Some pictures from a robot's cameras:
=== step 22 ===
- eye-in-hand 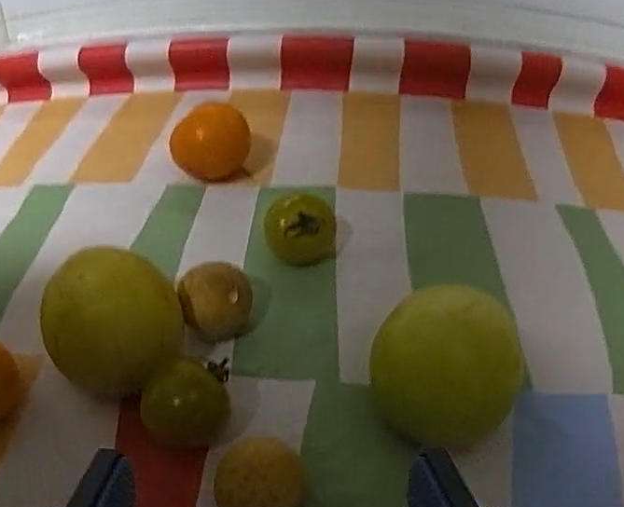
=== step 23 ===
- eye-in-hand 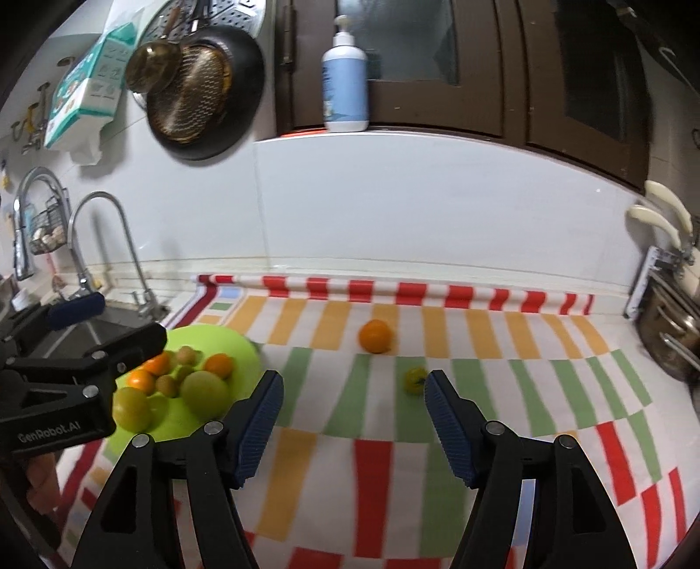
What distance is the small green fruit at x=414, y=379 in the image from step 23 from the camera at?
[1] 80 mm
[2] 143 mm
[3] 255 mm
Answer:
[3] 255 mm
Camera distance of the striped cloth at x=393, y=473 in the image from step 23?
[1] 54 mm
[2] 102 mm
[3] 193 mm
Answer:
[3] 193 mm
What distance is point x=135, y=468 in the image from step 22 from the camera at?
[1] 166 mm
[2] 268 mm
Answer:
[1] 166 mm
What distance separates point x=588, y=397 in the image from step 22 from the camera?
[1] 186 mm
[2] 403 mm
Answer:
[1] 186 mm
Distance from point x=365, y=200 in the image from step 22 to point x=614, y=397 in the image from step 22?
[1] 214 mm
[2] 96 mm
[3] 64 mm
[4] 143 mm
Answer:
[4] 143 mm
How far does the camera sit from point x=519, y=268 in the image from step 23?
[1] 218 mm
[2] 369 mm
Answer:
[2] 369 mm
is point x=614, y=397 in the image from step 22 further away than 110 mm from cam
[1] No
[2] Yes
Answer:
[2] Yes
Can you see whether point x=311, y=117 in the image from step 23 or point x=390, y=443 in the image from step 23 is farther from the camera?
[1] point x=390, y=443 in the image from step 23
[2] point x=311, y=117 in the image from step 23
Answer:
[2] point x=311, y=117 in the image from step 23
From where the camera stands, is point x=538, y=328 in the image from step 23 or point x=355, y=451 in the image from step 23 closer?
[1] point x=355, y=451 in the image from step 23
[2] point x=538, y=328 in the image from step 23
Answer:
[1] point x=355, y=451 in the image from step 23
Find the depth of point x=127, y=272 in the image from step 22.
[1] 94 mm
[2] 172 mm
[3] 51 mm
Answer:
[2] 172 mm
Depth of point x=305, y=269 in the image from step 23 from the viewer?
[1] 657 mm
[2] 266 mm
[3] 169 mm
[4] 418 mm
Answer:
[4] 418 mm
